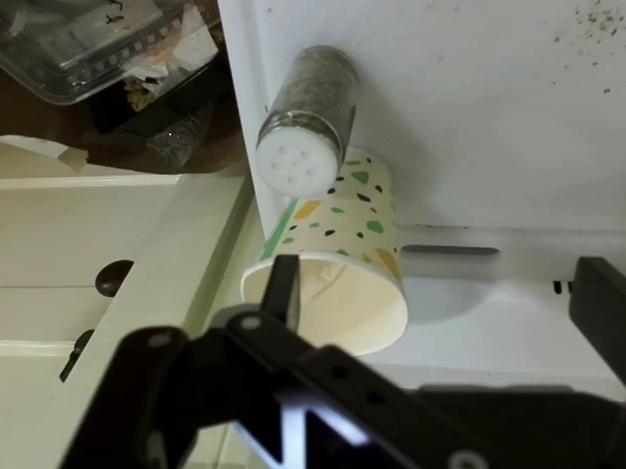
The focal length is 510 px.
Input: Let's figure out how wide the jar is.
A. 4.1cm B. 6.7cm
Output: A
